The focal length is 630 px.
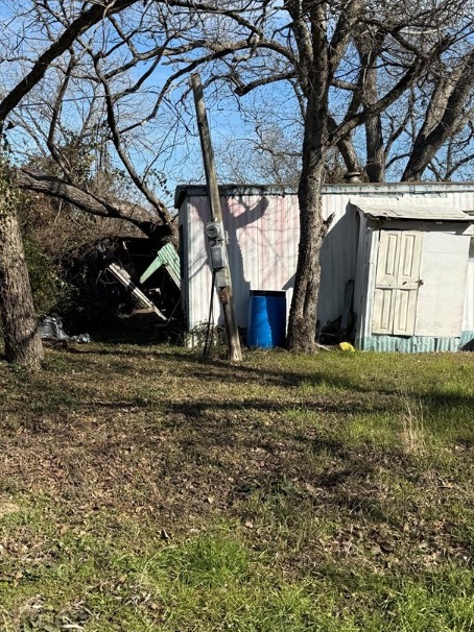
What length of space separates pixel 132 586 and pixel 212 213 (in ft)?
23.3

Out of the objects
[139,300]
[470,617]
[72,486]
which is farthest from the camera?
[139,300]

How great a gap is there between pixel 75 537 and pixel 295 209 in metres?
8.79

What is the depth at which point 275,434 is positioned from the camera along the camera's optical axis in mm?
5576

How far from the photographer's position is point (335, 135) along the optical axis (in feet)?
30.9

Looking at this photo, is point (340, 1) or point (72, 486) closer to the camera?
point (72, 486)

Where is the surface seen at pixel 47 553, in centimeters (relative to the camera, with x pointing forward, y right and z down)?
(353, -106, 133)

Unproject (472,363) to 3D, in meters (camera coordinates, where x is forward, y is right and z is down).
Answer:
(9.52, 3.51, 0.71)

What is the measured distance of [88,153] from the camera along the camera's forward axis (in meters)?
12.9

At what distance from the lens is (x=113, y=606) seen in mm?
3012

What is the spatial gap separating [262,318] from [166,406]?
14.5 feet

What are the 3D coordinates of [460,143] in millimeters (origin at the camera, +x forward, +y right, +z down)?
(19577, 6901, -5329)

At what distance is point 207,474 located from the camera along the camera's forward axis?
471 centimetres

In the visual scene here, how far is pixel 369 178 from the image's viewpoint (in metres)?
17.8

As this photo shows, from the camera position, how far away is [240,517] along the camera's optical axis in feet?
13.1

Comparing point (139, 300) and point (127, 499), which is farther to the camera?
point (139, 300)

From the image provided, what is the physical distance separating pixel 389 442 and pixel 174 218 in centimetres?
929

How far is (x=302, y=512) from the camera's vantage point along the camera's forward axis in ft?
13.2

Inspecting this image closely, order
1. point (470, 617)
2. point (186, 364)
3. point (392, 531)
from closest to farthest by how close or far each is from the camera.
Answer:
point (470, 617) < point (392, 531) < point (186, 364)

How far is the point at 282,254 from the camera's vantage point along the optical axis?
1155 centimetres

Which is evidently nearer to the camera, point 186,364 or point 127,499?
point 127,499

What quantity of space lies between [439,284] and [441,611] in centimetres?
841

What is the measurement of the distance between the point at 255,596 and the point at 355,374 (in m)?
5.41
